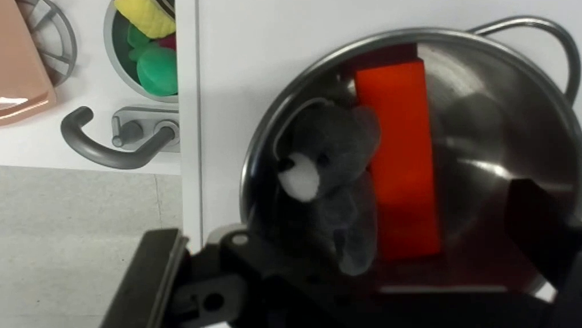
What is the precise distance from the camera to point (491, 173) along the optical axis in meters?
0.175

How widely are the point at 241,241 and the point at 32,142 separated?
62.1cm

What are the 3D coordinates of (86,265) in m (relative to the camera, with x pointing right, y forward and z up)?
(-0.584, 1.254, -0.289)

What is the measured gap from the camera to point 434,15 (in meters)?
0.176

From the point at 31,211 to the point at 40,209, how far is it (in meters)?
0.027

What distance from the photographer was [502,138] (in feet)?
0.547

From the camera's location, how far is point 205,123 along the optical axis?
0.648 ft

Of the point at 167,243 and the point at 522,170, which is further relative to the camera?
the point at 522,170

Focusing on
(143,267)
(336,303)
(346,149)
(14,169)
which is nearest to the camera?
(336,303)

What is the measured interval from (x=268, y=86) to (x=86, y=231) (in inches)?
46.77

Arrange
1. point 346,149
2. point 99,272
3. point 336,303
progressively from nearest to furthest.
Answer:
point 336,303 < point 346,149 < point 99,272

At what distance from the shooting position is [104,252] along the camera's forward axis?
123.4cm

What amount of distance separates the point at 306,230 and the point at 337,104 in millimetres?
50

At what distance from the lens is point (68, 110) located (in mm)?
604

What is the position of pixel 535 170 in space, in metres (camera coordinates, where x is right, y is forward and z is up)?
(0.097, 0.161, -0.003)

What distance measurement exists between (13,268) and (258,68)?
138.4cm

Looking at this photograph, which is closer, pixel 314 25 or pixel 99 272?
pixel 314 25

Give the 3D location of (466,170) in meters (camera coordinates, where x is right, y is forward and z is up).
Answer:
(0.077, 0.180, -0.003)

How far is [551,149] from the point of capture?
0.150 metres

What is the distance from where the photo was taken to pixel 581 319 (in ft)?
0.243

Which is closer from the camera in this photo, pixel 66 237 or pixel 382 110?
pixel 382 110

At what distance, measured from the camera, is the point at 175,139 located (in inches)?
23.06

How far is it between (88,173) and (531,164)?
117.7cm
